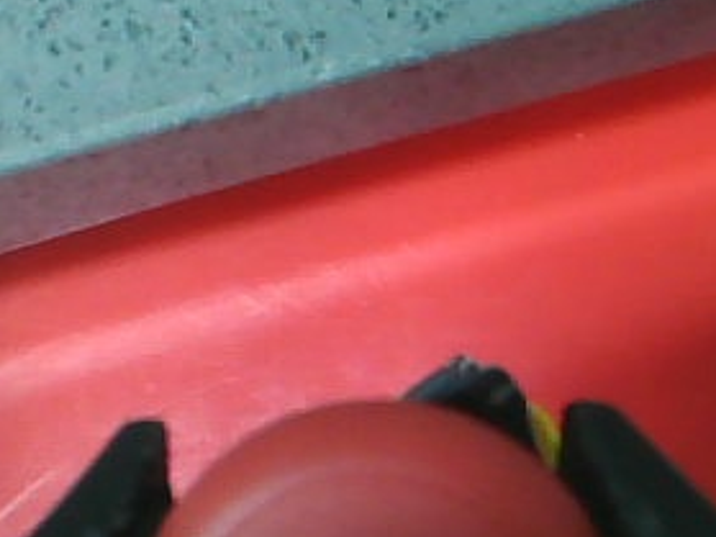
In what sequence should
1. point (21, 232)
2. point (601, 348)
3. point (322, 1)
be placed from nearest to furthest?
point (322, 1), point (21, 232), point (601, 348)

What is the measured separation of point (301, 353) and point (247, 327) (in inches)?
0.54

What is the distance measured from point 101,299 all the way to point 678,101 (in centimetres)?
13.8

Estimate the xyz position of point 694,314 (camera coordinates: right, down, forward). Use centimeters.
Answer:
(7.2, 1.0, 27.2)

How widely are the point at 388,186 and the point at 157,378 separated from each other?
0.067 meters

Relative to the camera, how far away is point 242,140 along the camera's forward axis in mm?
214

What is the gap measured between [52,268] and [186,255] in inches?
1.22

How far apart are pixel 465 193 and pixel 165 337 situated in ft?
0.245

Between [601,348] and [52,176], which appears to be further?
[601,348]

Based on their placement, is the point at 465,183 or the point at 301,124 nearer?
the point at 301,124

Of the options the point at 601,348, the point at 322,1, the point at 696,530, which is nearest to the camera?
the point at 696,530

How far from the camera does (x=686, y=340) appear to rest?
27.1 centimetres

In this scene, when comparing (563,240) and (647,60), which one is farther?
(563,240)

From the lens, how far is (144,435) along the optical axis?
0.367ft

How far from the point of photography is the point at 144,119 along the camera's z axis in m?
0.201

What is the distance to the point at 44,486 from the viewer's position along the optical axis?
282 millimetres

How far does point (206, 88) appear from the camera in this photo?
0.200m

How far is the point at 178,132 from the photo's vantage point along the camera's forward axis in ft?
0.664

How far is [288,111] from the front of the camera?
20.6 cm

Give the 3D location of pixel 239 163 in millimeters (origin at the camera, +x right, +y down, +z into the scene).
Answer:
(-21, -19, 226)

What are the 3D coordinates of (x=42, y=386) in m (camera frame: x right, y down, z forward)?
(-0.071, 0.026, 0.286)

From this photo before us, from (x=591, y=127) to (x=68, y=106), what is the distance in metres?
0.127

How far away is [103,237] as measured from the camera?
291 mm
